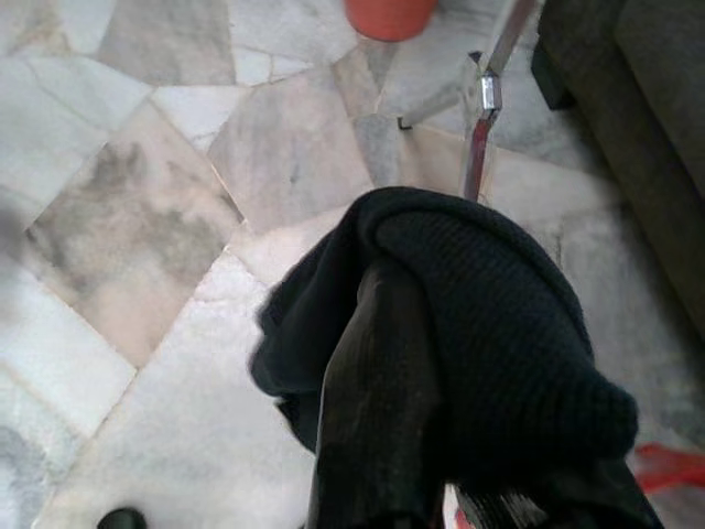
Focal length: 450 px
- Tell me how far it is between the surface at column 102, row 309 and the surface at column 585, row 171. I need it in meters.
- 0.896 m
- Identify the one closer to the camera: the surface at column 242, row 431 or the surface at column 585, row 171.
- the surface at column 242, row 431
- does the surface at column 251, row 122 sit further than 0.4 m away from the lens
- yes
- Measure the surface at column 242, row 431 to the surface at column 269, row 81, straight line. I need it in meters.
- 0.660 m
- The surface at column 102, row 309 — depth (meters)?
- 0.705 m
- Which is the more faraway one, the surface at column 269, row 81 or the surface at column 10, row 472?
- the surface at column 269, row 81
